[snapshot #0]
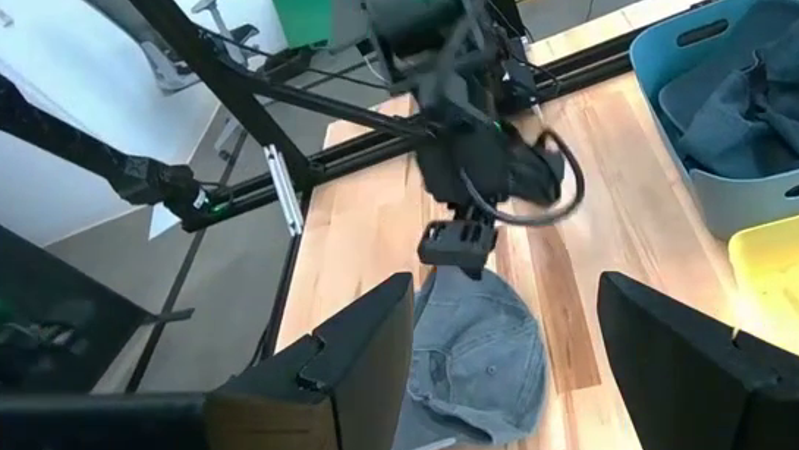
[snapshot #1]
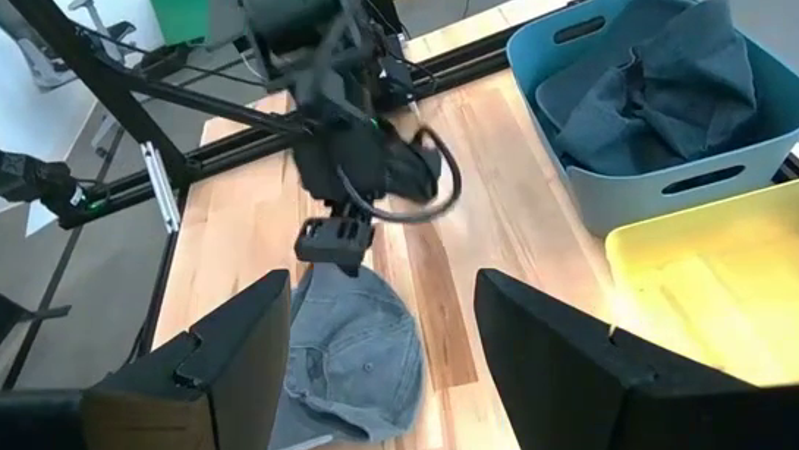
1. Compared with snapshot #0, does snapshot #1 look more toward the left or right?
Right.
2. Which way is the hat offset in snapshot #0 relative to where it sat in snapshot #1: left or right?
Right.
